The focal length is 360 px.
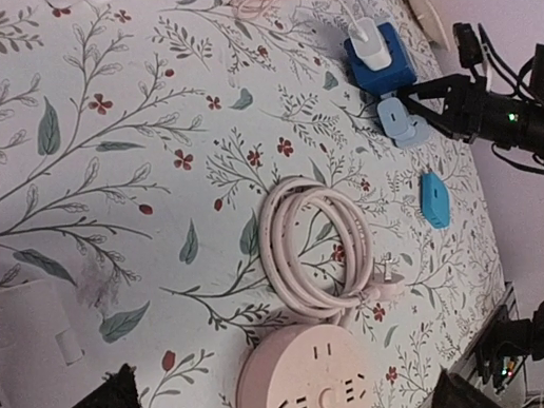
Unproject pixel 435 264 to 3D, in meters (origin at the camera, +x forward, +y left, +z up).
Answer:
(0.406, -0.201, -0.073)

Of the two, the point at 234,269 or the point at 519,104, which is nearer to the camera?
the point at 234,269

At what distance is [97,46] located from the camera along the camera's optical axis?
0.646ft

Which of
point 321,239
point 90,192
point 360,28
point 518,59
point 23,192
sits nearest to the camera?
point 23,192

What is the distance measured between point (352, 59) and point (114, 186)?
0.293 meters

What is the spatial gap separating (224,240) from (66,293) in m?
0.101

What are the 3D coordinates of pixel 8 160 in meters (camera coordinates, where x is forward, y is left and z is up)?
(0.149, 0.134, 0.023)

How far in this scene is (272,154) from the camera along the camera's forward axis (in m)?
0.272

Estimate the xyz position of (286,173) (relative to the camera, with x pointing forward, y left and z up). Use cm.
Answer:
(27.6, -1.1, 2.4)

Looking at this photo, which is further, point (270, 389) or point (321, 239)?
point (321, 239)

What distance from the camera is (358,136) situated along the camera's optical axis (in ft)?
1.190

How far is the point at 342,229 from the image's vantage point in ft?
0.955

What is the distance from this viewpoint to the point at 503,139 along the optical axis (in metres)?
0.336

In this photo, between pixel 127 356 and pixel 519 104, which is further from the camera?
pixel 519 104

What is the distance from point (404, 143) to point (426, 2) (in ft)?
1.334

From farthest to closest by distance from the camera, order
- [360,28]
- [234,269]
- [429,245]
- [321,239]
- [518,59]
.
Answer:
1. [518,59]
2. [429,245]
3. [360,28]
4. [321,239]
5. [234,269]

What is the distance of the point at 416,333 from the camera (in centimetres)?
34.1

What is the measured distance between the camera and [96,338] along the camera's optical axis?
0.512ft

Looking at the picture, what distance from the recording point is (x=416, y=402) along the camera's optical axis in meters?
0.311

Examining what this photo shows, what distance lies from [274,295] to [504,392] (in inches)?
22.51

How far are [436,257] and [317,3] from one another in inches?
13.74

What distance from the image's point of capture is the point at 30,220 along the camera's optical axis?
150 millimetres

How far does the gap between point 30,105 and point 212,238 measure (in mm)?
134
